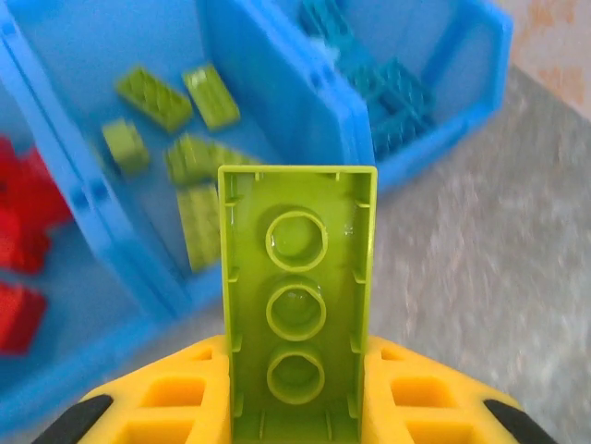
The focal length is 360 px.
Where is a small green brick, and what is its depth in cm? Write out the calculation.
Position in the image: (164, 105)
Edges: (126, 76), (187, 122)
Size in pixels = √((187 - 126)² + (122 - 76)²) = 76 px
Actual size ≈ 6.7 cm
Depth = focal length · actual size / size in pixels = 360 · 6.7 / 76 = 31.7 cm
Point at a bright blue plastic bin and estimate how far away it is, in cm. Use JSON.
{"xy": [66, 50], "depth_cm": 28.0}
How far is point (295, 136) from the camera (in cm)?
28.4
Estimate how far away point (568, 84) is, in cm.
42.2
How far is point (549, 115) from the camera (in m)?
0.377
